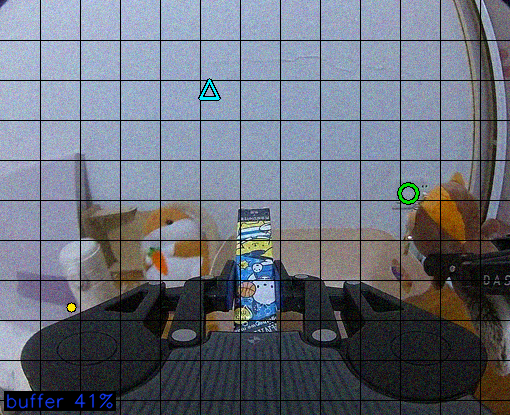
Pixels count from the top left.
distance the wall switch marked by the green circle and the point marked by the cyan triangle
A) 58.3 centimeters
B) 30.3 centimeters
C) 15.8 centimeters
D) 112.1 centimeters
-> A
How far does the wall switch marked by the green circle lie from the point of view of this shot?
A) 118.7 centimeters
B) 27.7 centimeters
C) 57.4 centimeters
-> C
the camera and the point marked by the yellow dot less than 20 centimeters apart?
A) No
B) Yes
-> A
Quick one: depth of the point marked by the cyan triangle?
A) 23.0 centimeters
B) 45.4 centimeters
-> B
